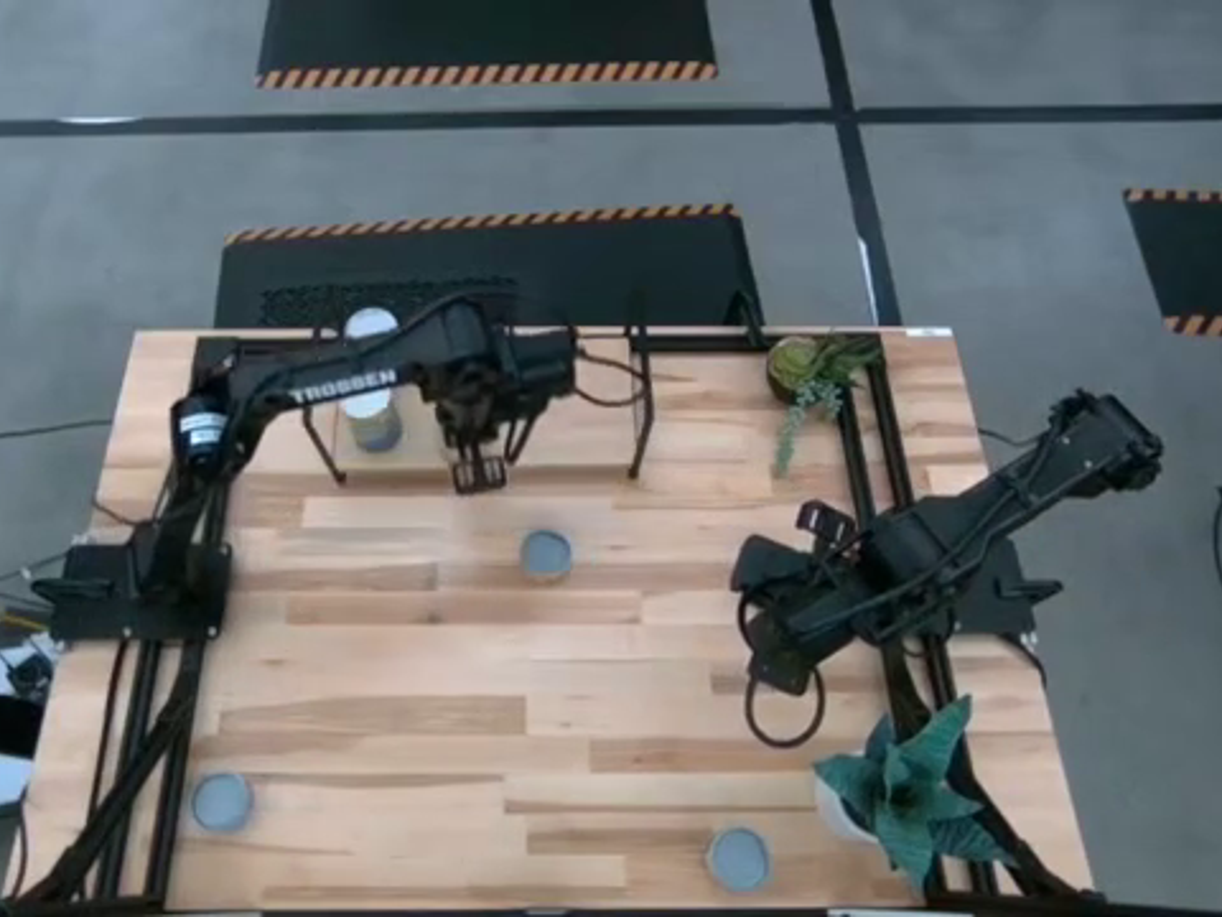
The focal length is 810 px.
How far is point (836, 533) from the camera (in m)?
0.77
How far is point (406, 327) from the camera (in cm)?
71.2
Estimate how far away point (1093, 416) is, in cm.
63.1
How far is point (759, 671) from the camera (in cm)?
73.0
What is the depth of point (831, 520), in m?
0.77
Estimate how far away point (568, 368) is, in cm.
77.9
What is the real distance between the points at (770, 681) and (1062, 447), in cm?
30.5
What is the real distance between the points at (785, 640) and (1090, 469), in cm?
26.5
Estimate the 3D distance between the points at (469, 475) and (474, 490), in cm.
1.7
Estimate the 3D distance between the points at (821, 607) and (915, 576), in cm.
7.3
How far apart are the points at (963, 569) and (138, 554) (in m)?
0.82
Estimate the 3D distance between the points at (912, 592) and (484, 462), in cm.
43.6
